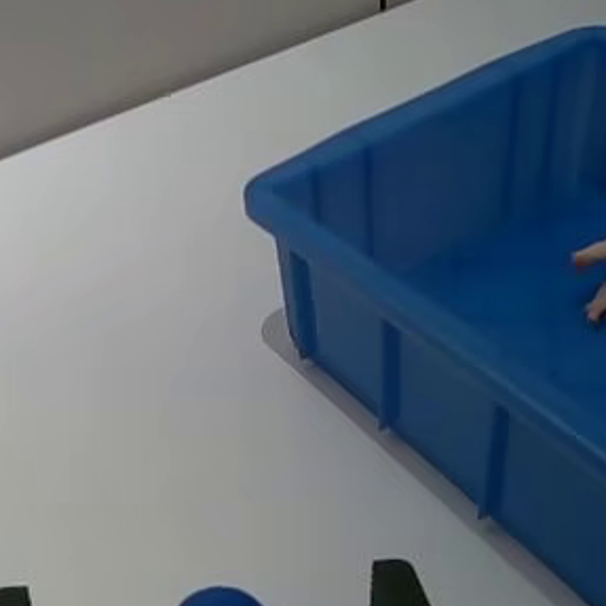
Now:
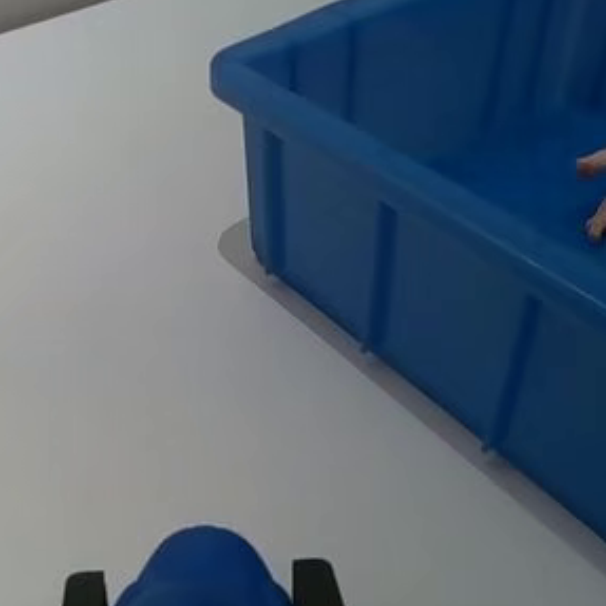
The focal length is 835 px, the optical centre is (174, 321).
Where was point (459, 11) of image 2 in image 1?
[466, 124]
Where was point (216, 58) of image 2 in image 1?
[249, 186]
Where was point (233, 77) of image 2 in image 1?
[263, 204]
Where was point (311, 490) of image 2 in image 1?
[334, 552]
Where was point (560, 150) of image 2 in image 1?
[569, 235]
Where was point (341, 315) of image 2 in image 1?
[363, 397]
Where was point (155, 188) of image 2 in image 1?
[207, 277]
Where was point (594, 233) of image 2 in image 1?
[592, 317]
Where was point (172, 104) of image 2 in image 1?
[223, 194]
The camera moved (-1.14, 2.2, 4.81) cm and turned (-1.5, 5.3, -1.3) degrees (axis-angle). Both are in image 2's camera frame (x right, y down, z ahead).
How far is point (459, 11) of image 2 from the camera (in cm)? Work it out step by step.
In image 1: (466, 124)
Lens distortion: small
Corrected for the turn = (466, 124) rotated by (1.5, -5.3, 1.3) degrees = (388, 112)
Disparity in y = 112 − 11 = 101 px
Pixels from centre = 112 − 321 = -209 px
Depth = (focal length × move down − pixels from centre × move ahead) ÷ disparity = (835 × 2.2 − (-209) × 4.81) ÷ 101 = (1837 − (-1005.29)) ÷ 101 = 2842.29 ÷ 101 = 28.1 cm
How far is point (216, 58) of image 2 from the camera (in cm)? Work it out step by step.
In image 1: (249, 186)
Lens distortion: small
Corrected for the turn = (249, 186) rotated by (1.5, -5.3, 1.3) degrees = (175, 165)
Disparity in y = 165 − 58 = 107 px
Pixels from centre = 165 − 321 = -156 px
Depth = (focal length × move down − pixels from centre × move ahead) ÷ disparity = (835 × 2.2 − (-156) × 4.81) ÷ 107 = (1837 − (-750.36)) ÷ 107 = 2587.36 ÷ 107 = 24.2 cm
